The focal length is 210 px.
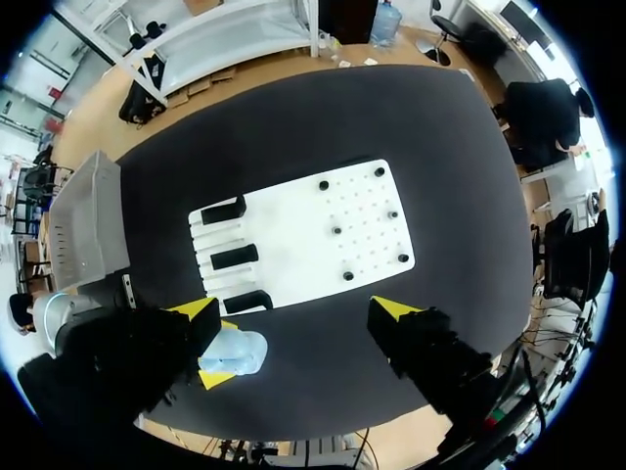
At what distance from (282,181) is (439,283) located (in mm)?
281

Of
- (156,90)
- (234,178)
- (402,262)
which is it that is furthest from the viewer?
(156,90)

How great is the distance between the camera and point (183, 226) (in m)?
0.28

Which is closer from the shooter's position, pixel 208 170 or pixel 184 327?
pixel 184 327

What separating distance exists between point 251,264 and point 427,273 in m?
0.25

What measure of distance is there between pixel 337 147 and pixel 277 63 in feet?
4.33

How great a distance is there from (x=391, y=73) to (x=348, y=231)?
31.6 cm

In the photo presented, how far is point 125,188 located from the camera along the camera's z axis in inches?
11.54

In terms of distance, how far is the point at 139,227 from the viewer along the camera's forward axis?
28.5 cm

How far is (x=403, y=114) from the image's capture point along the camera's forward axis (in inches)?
10.85

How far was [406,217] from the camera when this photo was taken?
266 mm

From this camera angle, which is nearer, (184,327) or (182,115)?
(184,327)

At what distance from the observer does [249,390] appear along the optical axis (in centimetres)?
26.0

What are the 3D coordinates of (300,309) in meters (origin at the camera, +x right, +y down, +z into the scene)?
(0.000, 0.110, 0.265)

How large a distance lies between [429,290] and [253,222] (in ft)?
0.90

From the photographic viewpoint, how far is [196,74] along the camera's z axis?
0.97 m

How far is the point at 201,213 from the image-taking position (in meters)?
0.27

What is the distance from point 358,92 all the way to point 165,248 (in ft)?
1.33

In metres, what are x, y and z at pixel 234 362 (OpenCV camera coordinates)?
(-0.040, 0.080, 0.100)

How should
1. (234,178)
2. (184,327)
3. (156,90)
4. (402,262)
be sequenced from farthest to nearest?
1. (156,90)
2. (234,178)
3. (402,262)
4. (184,327)

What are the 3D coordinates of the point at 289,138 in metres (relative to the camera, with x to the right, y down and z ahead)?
(-0.017, -0.130, 0.280)

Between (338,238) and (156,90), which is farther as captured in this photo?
(156,90)

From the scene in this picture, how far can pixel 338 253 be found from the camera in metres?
0.26
